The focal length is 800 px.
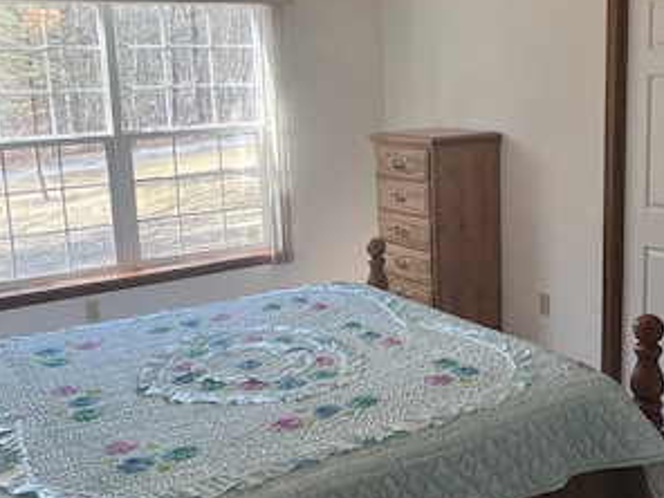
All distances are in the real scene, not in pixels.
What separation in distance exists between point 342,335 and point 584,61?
5.76 feet

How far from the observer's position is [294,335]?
2.90 m

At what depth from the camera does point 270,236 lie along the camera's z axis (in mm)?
4665

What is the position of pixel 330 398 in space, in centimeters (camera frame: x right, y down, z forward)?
(0, 42, 232)

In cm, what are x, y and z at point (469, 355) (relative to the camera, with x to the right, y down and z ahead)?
(45, 34, 257)

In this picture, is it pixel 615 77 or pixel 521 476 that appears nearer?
pixel 521 476

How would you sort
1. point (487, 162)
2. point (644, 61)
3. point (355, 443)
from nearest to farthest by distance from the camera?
point (355, 443) → point (644, 61) → point (487, 162)

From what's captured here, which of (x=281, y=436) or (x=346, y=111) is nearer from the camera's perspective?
(x=281, y=436)

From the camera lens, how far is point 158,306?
442 centimetres

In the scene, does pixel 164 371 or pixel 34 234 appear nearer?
pixel 164 371

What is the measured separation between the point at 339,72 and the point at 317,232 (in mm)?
961

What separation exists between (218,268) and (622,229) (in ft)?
7.19

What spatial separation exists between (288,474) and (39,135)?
109 inches

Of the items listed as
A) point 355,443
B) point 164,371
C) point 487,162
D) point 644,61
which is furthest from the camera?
point 487,162

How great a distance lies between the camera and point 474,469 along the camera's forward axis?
80.4 inches

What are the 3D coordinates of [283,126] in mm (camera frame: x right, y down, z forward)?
(-266, -696, 4523)

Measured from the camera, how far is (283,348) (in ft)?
9.05

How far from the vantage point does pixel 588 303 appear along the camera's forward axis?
12.4 feet

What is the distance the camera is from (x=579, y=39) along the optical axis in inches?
140

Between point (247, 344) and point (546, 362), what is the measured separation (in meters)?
1.02

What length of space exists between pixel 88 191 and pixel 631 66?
2.74 metres

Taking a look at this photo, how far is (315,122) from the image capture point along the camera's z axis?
15.4 ft

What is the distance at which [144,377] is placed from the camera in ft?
8.39
